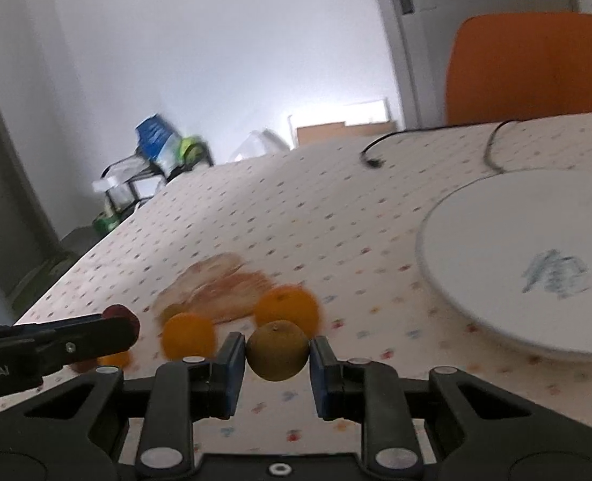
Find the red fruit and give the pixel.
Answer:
(119, 312)

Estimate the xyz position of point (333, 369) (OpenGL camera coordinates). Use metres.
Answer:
(0.010, -0.034, -0.101)

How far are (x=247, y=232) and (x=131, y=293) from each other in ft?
0.448

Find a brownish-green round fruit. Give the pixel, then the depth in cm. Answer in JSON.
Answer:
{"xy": [277, 350], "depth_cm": 12.5}

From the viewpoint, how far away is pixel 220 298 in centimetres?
30.2

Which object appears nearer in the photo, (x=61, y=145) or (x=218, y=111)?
(x=218, y=111)

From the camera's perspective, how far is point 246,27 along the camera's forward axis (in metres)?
1.655

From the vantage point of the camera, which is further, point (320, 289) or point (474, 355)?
point (320, 289)

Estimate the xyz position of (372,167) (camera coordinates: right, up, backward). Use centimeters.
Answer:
(9.4, 9.0, -48.2)

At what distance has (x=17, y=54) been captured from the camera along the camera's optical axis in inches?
75.88

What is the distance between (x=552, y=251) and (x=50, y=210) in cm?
291.0

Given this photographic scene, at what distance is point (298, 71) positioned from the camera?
1.711 m

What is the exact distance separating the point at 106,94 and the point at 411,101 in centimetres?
165.2

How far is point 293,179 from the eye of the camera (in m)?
0.517

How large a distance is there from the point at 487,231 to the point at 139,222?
1.492 ft

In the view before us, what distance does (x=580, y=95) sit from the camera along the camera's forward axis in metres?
0.584

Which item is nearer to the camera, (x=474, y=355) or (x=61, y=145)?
(x=474, y=355)

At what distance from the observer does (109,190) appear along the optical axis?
208.3cm

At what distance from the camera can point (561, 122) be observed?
45.6 cm

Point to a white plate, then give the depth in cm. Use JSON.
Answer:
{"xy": [559, 257], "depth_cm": 24.8}
